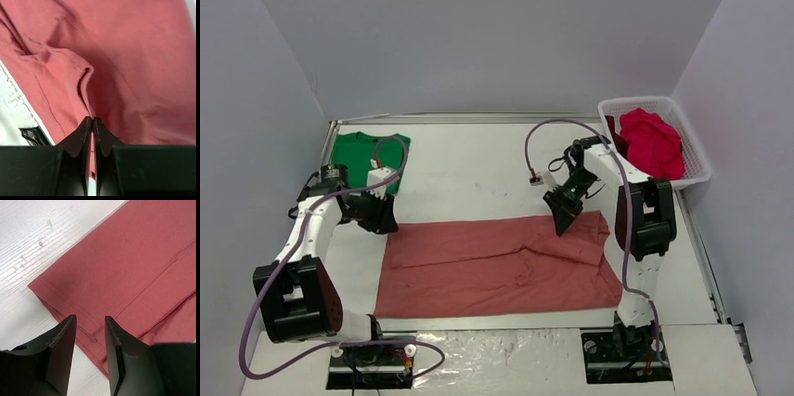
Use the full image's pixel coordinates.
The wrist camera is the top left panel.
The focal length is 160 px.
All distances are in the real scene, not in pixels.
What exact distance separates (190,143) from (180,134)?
13 mm

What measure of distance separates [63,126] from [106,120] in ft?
0.329

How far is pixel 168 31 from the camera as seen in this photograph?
12.9 cm

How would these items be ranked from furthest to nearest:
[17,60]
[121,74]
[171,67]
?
[17,60]
[121,74]
[171,67]

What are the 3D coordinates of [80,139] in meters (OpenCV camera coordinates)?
(-0.009, 0.023, 0.088)

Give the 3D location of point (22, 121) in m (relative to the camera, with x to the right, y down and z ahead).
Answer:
(-0.186, 0.057, 0.387)

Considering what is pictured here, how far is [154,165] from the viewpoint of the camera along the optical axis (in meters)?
0.031

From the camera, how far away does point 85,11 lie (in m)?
0.155

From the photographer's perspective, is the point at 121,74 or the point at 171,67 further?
the point at 121,74

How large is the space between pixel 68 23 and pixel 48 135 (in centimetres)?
25.3

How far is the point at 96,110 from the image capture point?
199mm

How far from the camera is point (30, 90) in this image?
0.277 metres

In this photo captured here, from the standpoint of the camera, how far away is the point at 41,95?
0.877ft

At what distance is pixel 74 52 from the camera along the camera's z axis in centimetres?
18.6

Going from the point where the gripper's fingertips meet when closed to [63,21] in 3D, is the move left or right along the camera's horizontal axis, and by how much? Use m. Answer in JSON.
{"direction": "left", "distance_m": 0.034}

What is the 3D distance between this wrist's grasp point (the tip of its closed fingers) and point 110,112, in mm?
52

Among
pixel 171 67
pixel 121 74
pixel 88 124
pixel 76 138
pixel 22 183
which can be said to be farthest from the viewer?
pixel 121 74

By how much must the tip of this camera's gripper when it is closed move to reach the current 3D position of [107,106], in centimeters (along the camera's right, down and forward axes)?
(1.7, -1.0, 4.6)

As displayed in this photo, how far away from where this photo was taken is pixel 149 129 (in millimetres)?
183

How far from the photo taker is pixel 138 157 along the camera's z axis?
0.032m

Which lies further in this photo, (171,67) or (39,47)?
(39,47)

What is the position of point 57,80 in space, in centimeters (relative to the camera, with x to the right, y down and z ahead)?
(-5.9, -2.6, 23.2)

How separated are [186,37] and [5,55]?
10.15 inches

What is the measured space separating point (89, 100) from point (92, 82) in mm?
22

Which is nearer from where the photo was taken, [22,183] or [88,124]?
[22,183]

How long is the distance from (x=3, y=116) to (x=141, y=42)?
1.480 ft

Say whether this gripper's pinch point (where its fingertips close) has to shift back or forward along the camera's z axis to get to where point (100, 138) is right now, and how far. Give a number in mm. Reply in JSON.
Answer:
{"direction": "back", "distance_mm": 59}
